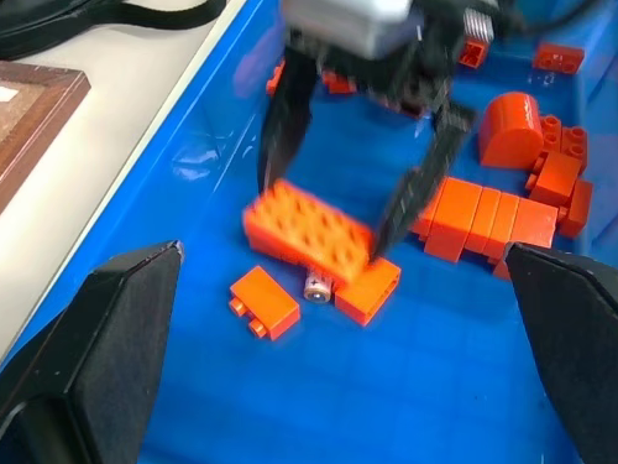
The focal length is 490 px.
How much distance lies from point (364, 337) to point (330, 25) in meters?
0.14

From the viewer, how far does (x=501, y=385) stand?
0.688ft

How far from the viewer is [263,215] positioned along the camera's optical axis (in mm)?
235

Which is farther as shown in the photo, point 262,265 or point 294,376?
point 262,265

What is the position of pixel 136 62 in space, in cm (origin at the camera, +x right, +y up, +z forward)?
(-12.4, 12.2, 35.0)

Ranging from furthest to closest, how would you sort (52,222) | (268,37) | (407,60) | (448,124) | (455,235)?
(268,37)
(52,222)
(455,235)
(448,124)
(407,60)

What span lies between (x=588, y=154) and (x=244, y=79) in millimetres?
199

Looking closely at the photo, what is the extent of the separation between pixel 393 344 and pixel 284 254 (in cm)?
6.6

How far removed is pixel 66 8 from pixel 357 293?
30.5cm

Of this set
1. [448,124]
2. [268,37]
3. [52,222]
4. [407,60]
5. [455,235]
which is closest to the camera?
[407,60]

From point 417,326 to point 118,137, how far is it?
0.21 m

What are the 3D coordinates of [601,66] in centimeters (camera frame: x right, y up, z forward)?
(17.5, 10.0, 29.3)

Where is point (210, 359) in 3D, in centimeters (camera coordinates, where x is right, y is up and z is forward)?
(-4.4, -5.7, 21.9)

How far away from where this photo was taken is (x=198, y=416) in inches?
8.06

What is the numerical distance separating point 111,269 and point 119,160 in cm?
23.7

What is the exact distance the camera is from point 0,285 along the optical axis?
0.24m

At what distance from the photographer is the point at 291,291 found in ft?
0.77

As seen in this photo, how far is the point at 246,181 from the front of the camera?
277 mm

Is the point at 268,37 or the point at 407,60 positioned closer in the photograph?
the point at 407,60

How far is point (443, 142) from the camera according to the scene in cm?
19.6

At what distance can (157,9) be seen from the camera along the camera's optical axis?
388 millimetres

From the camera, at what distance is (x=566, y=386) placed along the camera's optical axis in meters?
0.08

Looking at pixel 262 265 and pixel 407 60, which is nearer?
pixel 407 60
